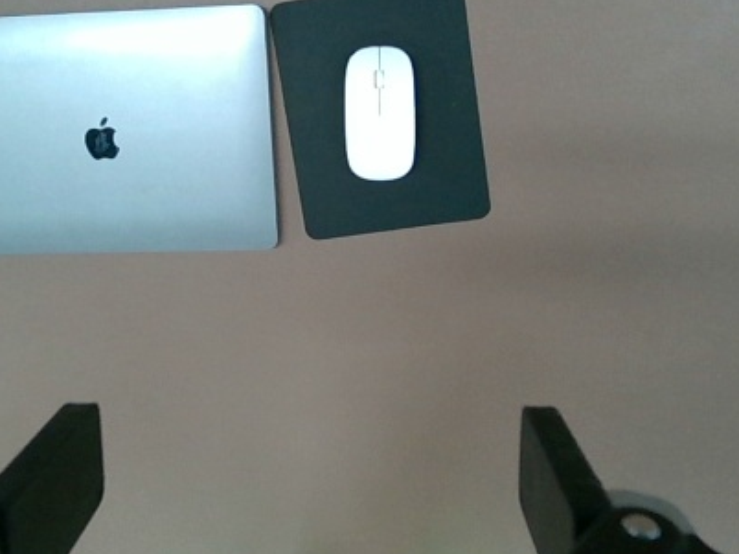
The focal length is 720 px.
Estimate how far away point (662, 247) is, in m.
0.621
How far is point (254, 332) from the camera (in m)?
0.657
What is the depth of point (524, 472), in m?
0.148
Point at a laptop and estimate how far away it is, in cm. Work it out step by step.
Location: (98, 129)
Edge pixels: (94, 14), (105, 251)
Size in the image = √((105 - 94)² + (251 - 14)²) = 237 px
True size ≈ 21.0 cm
Distance from the camera = focal length × true size / size in the image = 720 × 21.0 / 237 = 63.8 cm
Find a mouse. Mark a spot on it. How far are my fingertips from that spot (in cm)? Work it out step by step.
Where the fingertips would meet: at (310, 443), depth ≈ 16.4 cm
Mouse: at (379, 72), depth ≈ 59.7 cm
Forward = object depth - fingertip depth = 59.7 - 16.4 = 43.3 cm
Right of the fingertips ≈ 3.1 cm
Down from the fingertips ≈ -14.7 cm
Distance = √(forward² + right² + down²) = √(43.3² + 3.1² + (-14.7)²) = 45.8 cm
